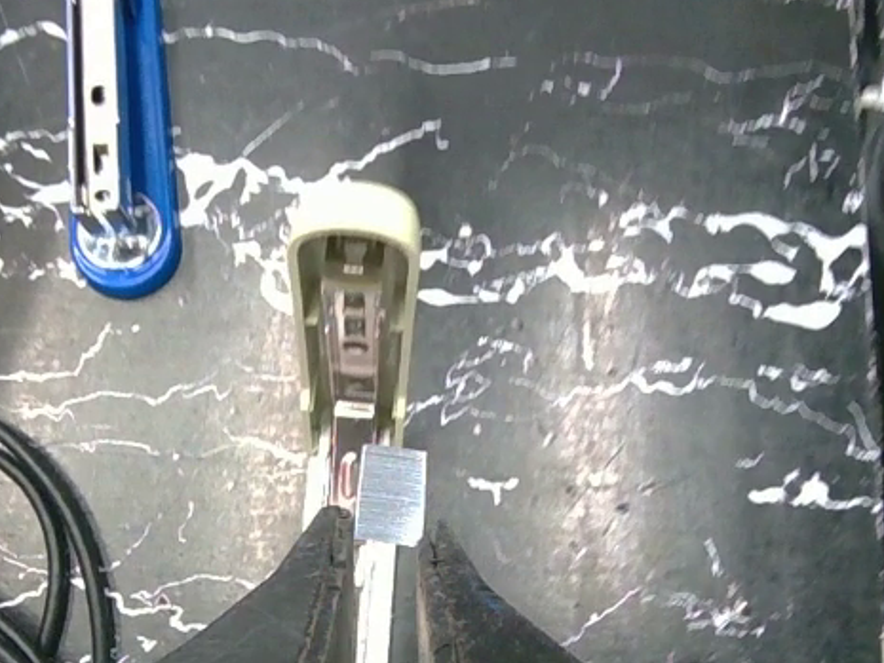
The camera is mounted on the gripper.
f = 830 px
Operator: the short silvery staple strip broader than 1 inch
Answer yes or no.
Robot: no
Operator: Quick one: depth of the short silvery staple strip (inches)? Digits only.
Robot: 5.9
